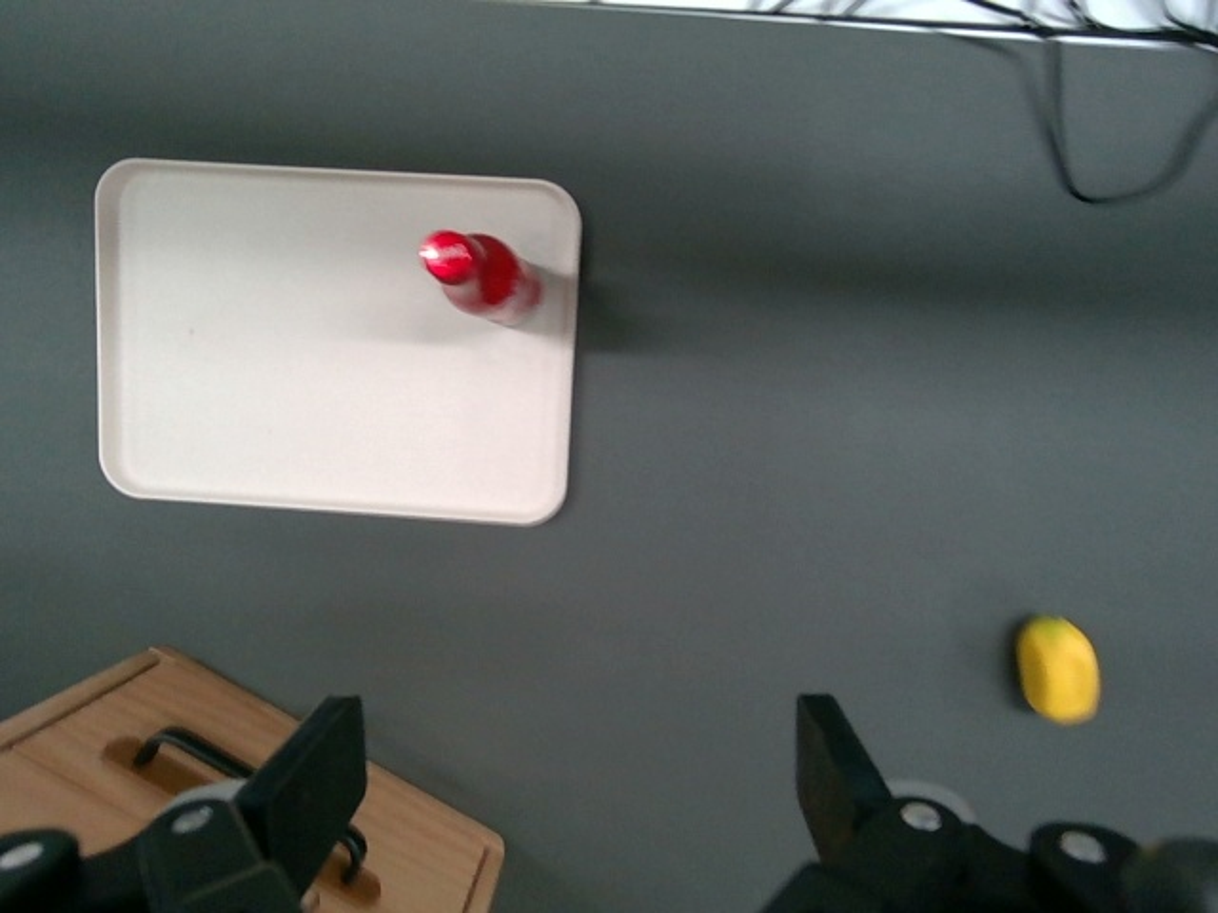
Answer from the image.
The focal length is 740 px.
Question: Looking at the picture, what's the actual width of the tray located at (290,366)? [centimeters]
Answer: I'd put it at 26.5 cm.

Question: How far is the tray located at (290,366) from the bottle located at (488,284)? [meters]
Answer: That's roughly 0.246 m.

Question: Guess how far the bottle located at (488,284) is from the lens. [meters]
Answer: The depth is 0.422 m.

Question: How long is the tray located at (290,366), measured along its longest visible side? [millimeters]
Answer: 380 mm.

